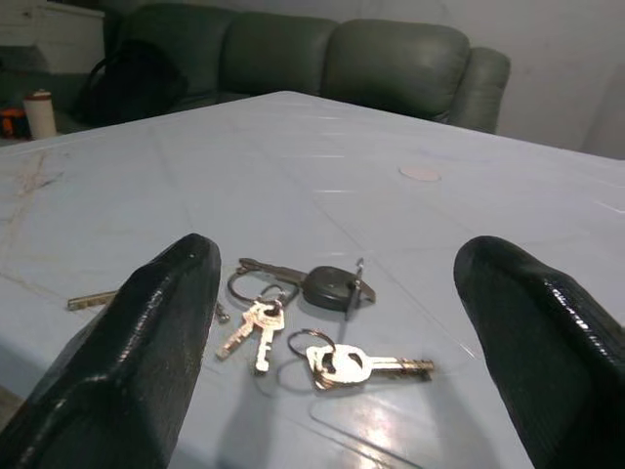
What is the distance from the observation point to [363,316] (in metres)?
0.225

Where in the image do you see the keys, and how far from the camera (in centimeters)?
[272,318], 21.2 centimeters

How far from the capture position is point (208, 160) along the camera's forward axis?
0.438m

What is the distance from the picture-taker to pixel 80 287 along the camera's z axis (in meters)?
0.222

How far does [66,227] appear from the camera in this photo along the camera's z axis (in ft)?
0.912

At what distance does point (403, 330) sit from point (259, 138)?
39.1 centimetres

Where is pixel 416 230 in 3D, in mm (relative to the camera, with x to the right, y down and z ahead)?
(89, 4, 338)

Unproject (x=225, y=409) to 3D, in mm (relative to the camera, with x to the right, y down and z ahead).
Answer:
(-37, 77, 164)

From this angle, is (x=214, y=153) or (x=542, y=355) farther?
(x=214, y=153)

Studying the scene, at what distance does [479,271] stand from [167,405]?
72 mm

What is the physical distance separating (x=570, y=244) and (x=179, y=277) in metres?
0.371

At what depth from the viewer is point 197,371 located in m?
0.085

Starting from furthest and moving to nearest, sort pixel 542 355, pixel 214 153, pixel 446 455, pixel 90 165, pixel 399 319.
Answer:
pixel 214 153 → pixel 90 165 → pixel 399 319 → pixel 446 455 → pixel 542 355

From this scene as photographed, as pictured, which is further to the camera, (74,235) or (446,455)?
(74,235)

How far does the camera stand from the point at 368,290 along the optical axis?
0.239 metres

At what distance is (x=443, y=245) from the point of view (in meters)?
0.317

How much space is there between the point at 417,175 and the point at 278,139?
0.197 m

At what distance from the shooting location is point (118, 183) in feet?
1.169
